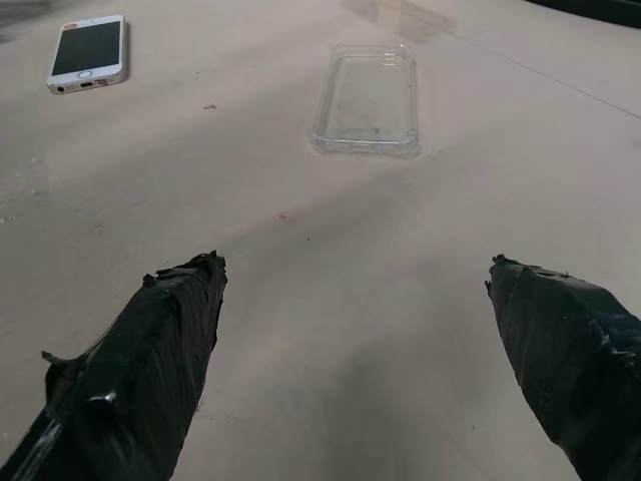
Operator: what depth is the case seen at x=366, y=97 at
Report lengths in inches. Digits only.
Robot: 10.1
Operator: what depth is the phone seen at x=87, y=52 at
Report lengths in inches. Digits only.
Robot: 12.6
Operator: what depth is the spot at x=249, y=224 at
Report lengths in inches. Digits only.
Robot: 7.5
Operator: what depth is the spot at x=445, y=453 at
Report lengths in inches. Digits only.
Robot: 4.4
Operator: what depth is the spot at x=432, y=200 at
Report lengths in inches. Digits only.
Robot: 7.6
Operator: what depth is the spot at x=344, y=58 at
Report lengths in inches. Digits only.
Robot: 11.5
